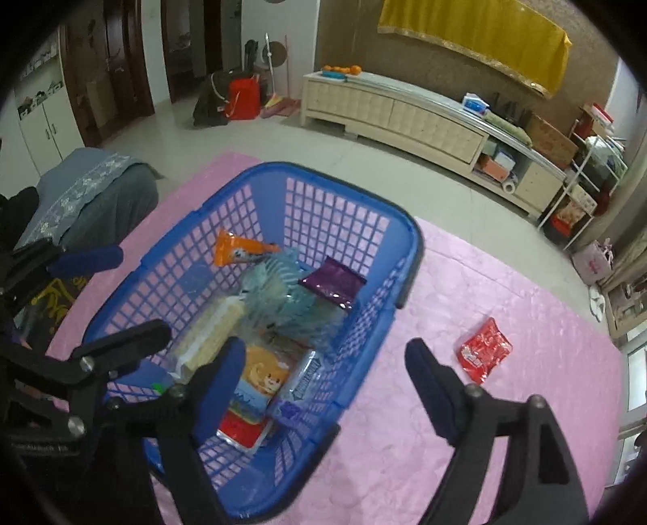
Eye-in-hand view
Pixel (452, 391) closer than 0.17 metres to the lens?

Yes

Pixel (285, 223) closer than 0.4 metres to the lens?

Yes

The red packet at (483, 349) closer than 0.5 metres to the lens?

Yes

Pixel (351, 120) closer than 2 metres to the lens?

Yes

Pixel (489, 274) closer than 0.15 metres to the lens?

No

